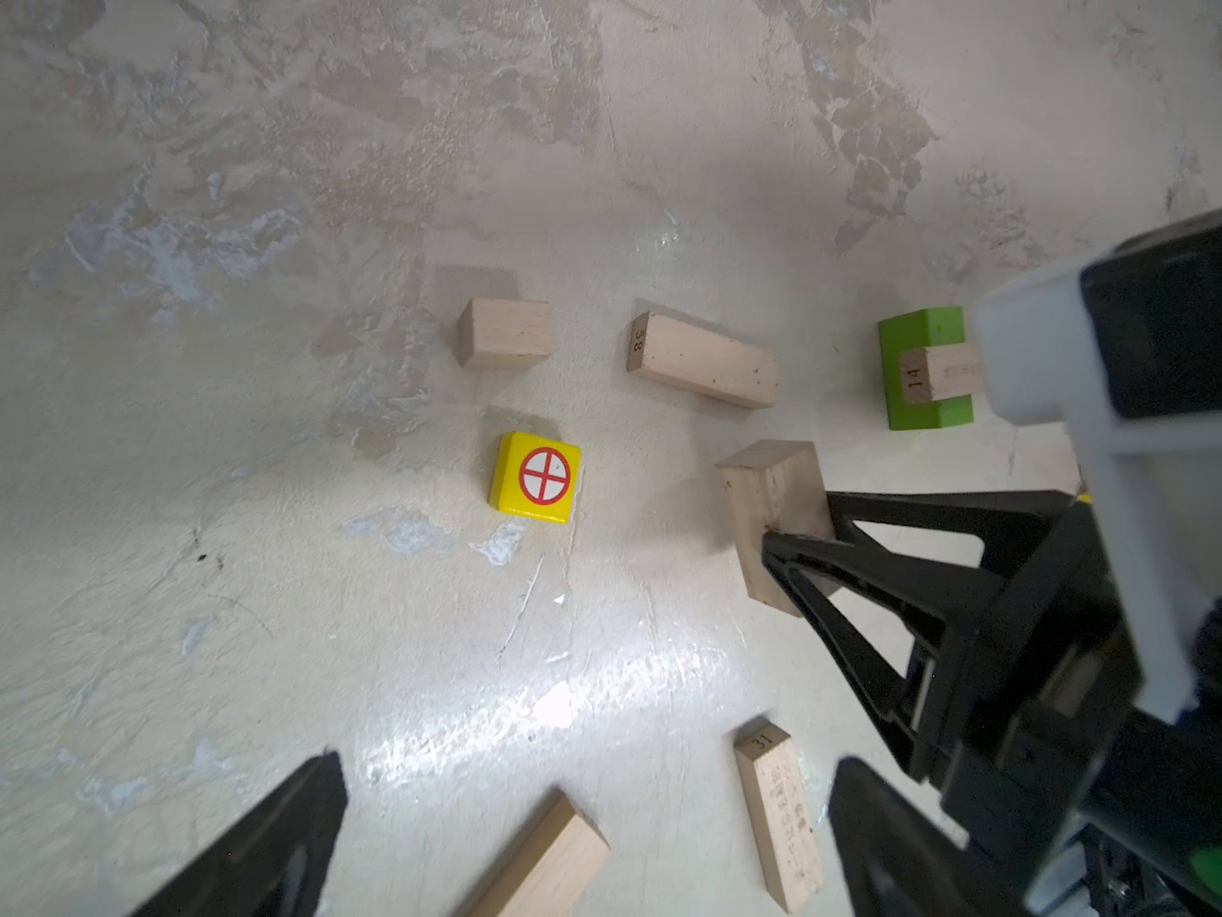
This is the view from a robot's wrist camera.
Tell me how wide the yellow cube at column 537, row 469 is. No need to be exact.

31 mm

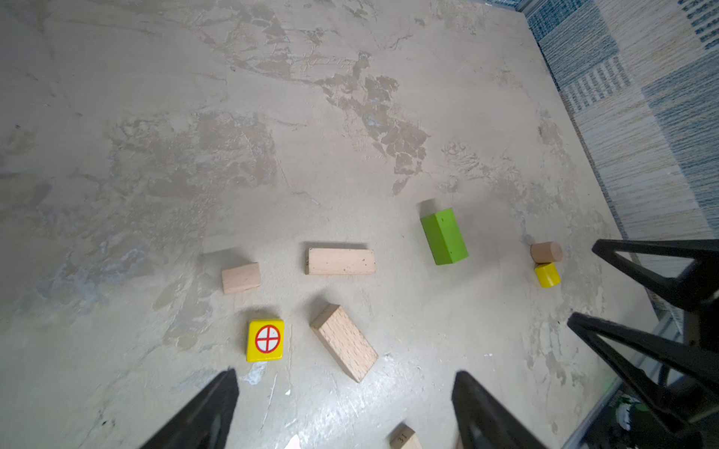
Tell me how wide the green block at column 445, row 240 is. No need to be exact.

40 mm

